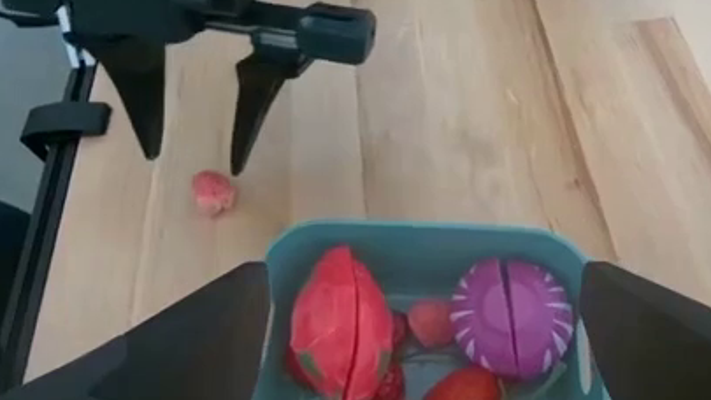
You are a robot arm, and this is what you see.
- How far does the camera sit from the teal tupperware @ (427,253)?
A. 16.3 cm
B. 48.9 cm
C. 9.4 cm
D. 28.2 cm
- D
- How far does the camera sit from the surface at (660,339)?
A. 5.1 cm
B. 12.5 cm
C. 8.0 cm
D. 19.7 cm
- C
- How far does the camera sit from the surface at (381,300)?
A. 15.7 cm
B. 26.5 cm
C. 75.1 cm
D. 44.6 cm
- B
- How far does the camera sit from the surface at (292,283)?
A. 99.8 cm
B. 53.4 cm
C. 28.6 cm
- C
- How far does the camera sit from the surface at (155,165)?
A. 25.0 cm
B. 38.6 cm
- B
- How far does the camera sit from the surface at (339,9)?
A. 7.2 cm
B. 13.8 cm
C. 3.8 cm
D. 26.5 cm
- D
